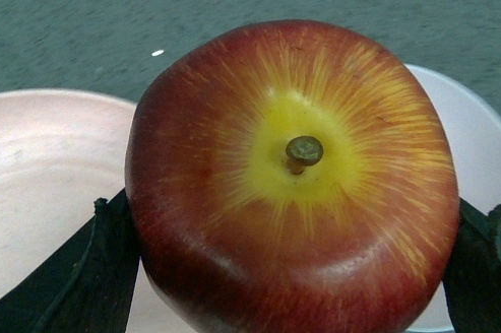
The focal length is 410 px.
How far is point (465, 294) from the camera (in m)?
0.084
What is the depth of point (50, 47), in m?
0.230
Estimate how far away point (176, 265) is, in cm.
7.5
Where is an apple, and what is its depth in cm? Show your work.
Position in the image: (291, 182)
Endpoints: (136, 230), (450, 156)
Span in pixels = √((450 − 136)² + (230 − 156)²) = 323 px
True span ≈ 6.4 cm
Distance = focal length × true span ÷ span in pixels = 410 × 6.4 ÷ 323 = 8.1 cm
